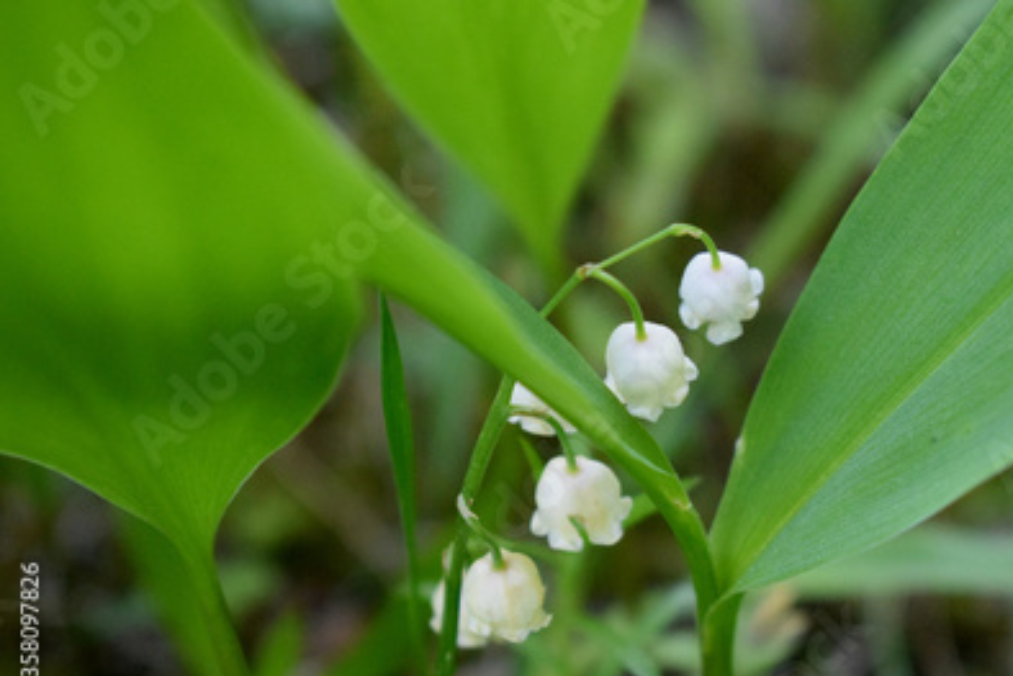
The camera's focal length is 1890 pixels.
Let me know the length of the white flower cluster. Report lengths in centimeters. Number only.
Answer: 3.9
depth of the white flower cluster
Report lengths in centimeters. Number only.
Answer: 15.4
